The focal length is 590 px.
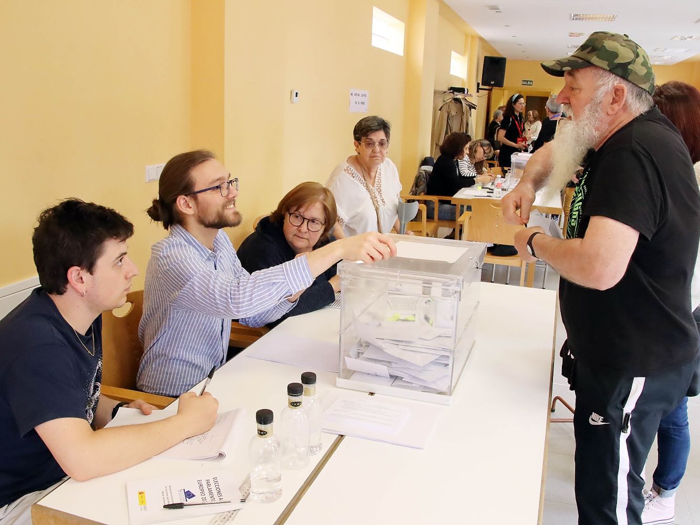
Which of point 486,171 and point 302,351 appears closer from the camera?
point 302,351

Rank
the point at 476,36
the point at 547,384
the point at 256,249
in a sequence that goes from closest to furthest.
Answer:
the point at 547,384
the point at 256,249
the point at 476,36

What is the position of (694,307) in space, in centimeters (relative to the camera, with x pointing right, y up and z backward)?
(117, -15, -200)

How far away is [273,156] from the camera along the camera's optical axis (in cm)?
391

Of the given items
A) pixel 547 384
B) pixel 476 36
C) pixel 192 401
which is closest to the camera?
pixel 192 401

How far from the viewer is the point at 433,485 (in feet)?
4.05

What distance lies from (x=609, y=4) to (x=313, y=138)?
5742 mm

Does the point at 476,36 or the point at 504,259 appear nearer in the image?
the point at 504,259

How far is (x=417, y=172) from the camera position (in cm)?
740

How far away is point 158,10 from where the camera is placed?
291cm

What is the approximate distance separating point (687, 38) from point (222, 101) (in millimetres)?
11591

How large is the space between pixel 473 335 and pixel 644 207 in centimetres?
73

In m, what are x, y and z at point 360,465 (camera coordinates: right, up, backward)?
(0.02, -0.45, -1.30)

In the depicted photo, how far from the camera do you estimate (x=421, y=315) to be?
1.63 meters

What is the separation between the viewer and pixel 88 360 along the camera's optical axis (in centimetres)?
147

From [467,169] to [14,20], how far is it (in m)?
5.08

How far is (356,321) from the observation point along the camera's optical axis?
5.53ft

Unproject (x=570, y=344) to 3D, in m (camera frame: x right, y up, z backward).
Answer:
(0.66, -0.25, -1.78)

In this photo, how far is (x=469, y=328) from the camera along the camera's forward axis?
189cm

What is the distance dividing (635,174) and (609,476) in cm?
85

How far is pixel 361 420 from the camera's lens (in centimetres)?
147

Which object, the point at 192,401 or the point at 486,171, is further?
the point at 486,171

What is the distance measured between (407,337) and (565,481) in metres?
1.44
